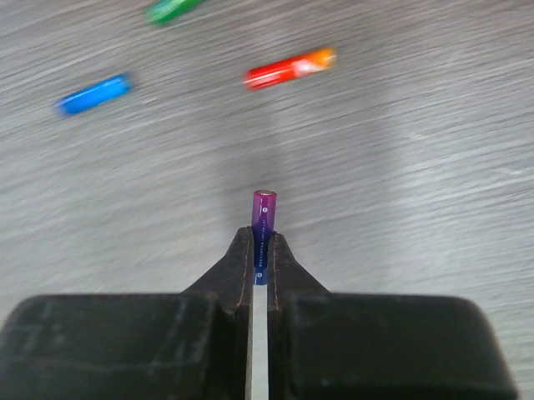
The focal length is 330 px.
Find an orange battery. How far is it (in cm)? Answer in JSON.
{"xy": [319, 60], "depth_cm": 15.8}
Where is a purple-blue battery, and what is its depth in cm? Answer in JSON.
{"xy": [264, 204], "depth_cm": 14.0}
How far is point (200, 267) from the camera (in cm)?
19.5
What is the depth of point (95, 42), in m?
0.180
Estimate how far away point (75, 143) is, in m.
0.192
